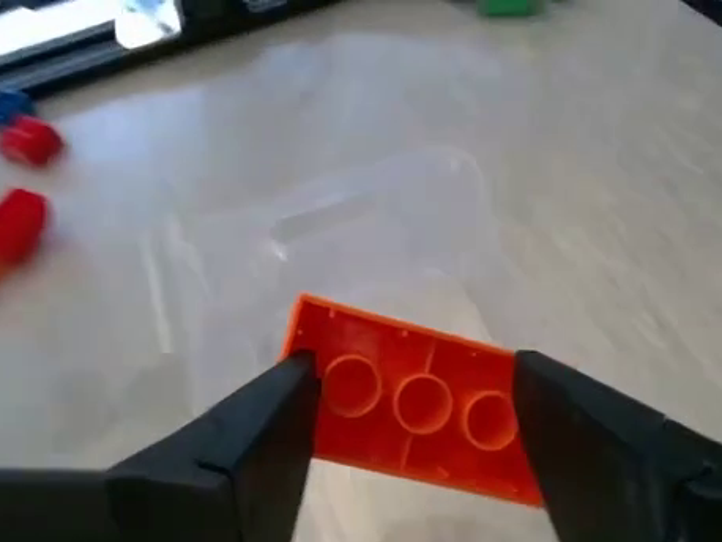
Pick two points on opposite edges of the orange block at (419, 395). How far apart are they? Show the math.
Actual size ≈ 3.2 cm
Edge pixels: (400, 474), (436, 331)
Size in pixels = √((436 − 400)² + (474 − 331)²) = 147 px
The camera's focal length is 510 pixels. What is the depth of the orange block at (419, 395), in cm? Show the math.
Distance = focal length × actual size ÷ size in pixels = 510 × 3.2 ÷ 147 = 11.1 cm
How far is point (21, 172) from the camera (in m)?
0.39
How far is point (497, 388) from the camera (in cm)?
11.1
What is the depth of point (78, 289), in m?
0.32
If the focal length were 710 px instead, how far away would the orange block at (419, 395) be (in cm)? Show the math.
Distance = focal length × actual size ÷ size in pixels = 710 × 3.2 ÷ 147 = 15.5 cm
